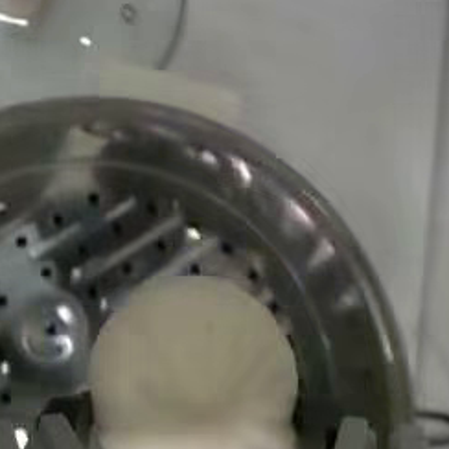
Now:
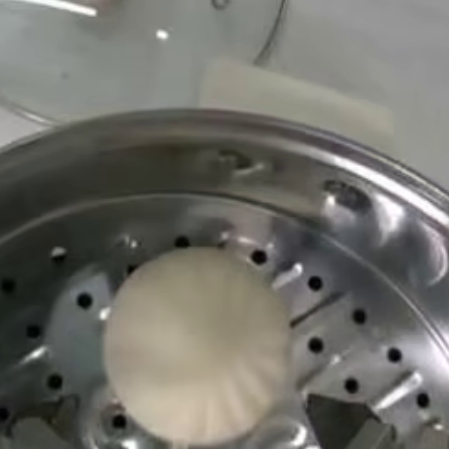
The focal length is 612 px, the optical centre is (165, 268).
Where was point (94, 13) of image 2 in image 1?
[25, 23]
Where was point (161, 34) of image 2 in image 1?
[82, 40]
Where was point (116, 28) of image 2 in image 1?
[43, 37]
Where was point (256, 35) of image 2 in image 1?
[160, 41]
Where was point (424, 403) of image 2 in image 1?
[275, 308]
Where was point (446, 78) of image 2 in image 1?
[317, 73]
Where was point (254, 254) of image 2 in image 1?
[148, 205]
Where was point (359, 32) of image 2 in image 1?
[246, 36]
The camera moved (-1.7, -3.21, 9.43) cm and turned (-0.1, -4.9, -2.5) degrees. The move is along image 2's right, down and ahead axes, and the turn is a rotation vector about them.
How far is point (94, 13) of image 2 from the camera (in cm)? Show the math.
Match in image 1: (25, 23)
Lens distortion: small
With the camera's turn undone = (25, 23) rotated by (0.1, 4.9, 2.5) degrees = (90, 21)
Parallax in y = 21 − 13 = 8 px, too small to triangulate
Depth ≈ 44.8 cm
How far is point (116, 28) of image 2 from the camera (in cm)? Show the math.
Match in image 1: (43, 37)
Lens distortion: small
With the camera's turn undone = (43, 37) rotated by (0.1, 4.9, 2.5) degrees = (107, 35)
Parallax in x = 107 − 116 = -9 px, too small to triangulate
Depth ≈ 44.7 cm
